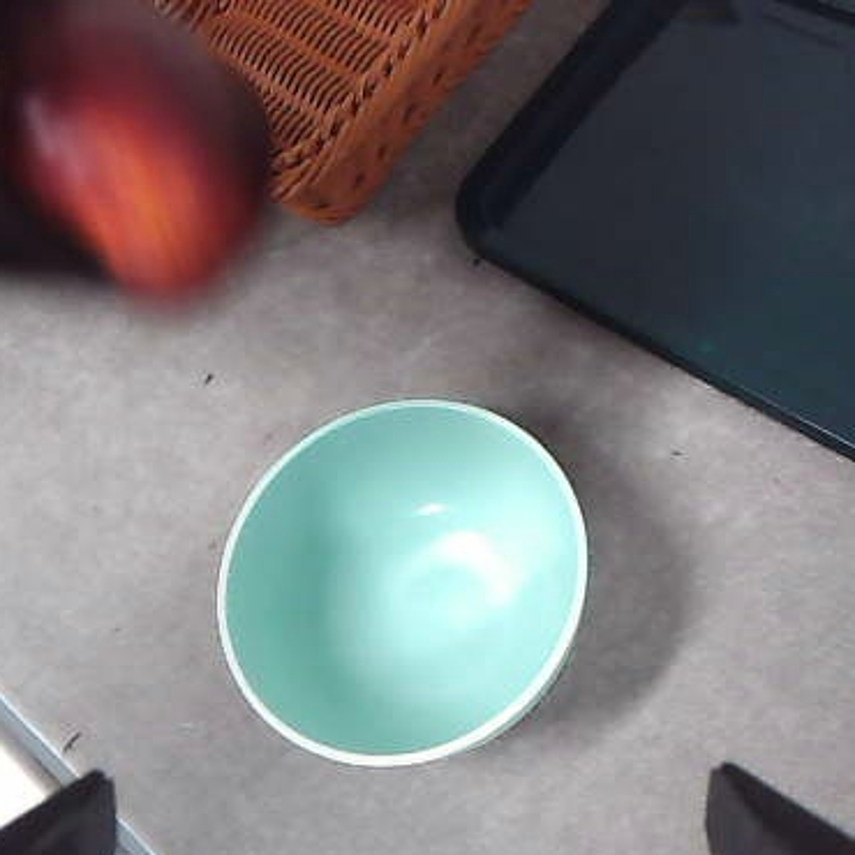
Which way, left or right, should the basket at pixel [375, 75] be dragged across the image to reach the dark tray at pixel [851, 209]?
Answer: right
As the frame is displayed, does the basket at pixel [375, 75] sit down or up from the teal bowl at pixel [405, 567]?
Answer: up
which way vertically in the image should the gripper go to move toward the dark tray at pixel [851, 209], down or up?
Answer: up
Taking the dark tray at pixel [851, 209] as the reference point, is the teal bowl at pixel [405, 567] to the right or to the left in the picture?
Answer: left
